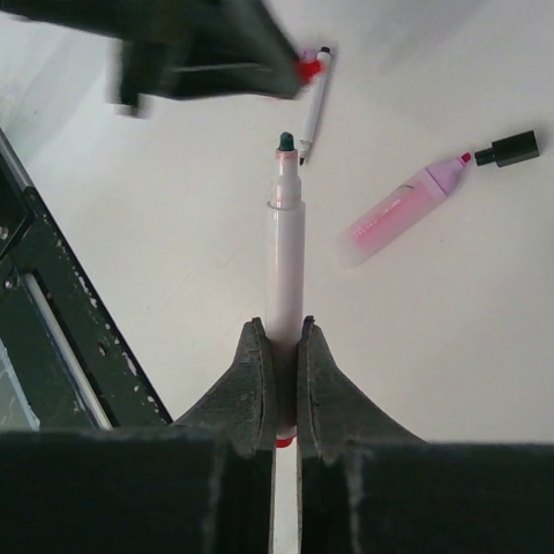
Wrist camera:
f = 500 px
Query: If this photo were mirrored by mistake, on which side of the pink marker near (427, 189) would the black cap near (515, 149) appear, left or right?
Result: left
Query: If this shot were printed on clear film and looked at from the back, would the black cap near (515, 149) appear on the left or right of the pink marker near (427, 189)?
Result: left
